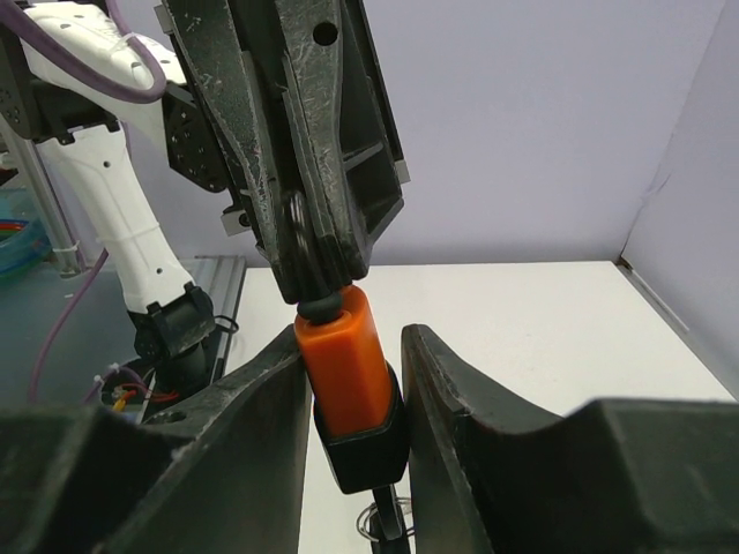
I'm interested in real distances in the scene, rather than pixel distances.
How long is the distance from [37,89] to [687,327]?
91.4 centimetres

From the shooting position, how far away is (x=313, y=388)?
0.375 ft

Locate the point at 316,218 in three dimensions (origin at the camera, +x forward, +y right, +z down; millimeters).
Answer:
(116, -13, -14)

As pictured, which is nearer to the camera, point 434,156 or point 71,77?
point 71,77

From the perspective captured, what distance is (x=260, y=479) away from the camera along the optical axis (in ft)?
0.244

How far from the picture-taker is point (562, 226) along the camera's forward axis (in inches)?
34.07

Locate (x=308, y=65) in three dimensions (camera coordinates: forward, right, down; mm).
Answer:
(132, -17, -61)

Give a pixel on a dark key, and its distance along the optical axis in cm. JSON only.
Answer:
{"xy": [390, 522], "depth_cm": 13.3}

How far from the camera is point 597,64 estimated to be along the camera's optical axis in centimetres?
69.2

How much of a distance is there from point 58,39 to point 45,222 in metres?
0.502

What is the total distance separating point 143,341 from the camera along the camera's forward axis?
518mm

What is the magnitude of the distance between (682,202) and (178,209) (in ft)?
2.810

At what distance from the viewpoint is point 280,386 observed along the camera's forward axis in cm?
9.3

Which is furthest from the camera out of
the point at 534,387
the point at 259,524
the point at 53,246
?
the point at 53,246

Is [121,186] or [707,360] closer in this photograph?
[121,186]

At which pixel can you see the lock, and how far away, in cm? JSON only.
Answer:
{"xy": [345, 369], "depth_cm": 11.1}

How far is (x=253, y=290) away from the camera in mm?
774

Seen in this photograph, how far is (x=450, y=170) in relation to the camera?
0.782 metres

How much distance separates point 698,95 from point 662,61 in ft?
0.266
